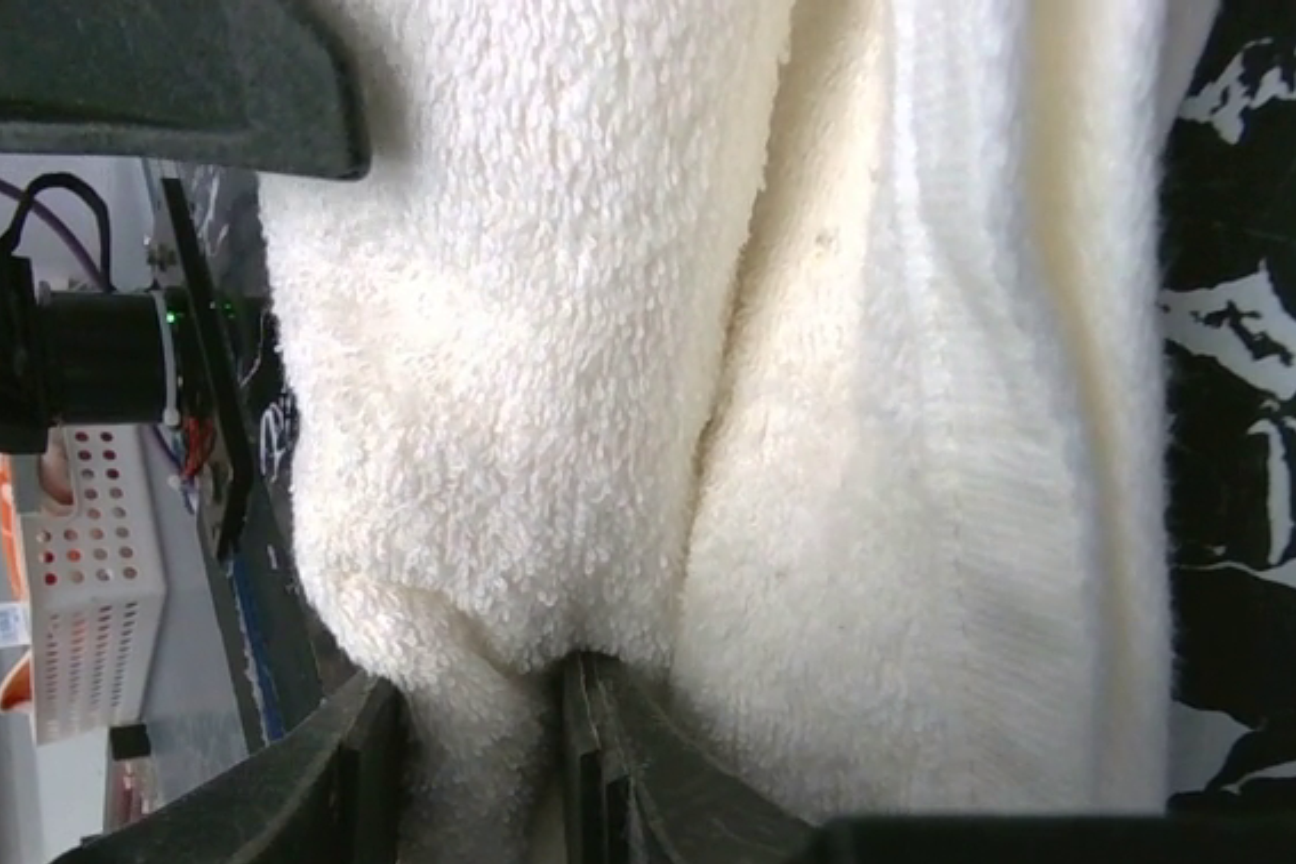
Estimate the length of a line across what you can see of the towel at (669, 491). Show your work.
True span: about 10.5 cm
Opposite edges: (293, 494), (1159, 488)
Apparent span = sqrt((1159 - 293)^2 + (494 - 488)^2) = 866 px
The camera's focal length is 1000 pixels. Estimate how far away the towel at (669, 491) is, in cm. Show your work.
Depth = focal length * true span / apparent span = 1000 * 10.5 / 866 = 12.1 cm
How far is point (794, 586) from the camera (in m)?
0.121
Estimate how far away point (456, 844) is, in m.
0.147
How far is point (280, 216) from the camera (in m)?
0.131
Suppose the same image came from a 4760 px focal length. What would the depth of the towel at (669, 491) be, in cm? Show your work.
Depth = focal length * true span / apparent span = 4760 * 10.5 / 866 = 57.7 cm
